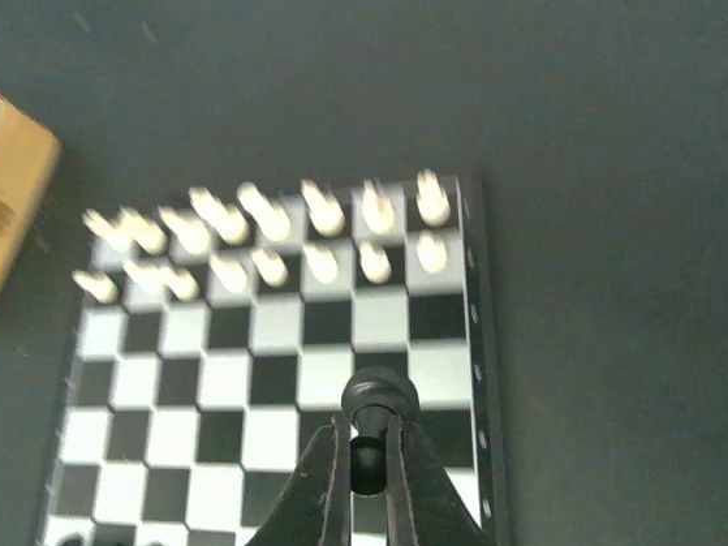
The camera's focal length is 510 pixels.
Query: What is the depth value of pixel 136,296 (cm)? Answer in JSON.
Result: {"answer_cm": 33.4}
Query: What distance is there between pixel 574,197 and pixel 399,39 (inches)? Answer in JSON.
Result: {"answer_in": 6.8}
